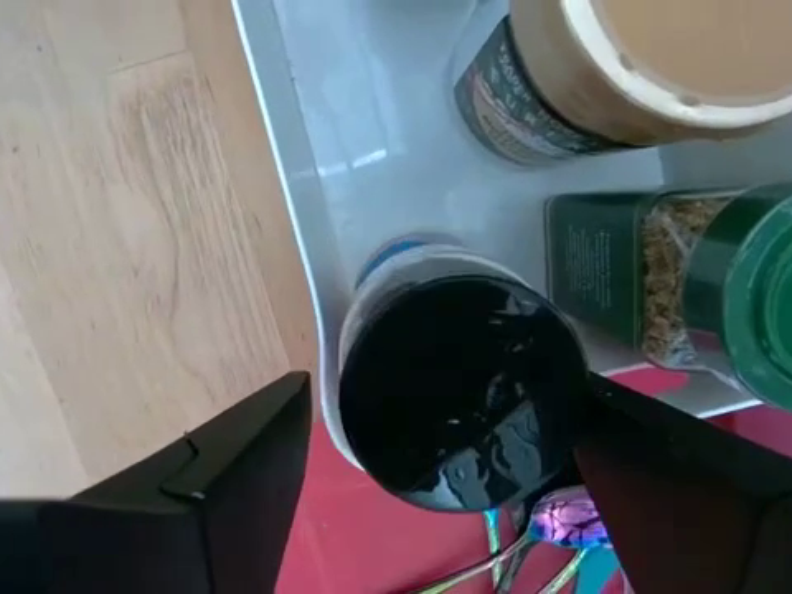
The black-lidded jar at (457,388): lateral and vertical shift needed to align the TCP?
right: 0.2 cm, up: 0.9 cm
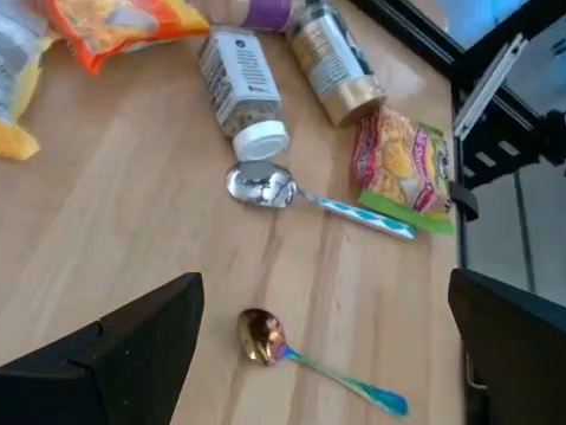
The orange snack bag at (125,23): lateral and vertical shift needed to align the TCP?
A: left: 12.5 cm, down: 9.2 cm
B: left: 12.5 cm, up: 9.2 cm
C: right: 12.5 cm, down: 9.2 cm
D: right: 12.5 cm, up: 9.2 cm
B
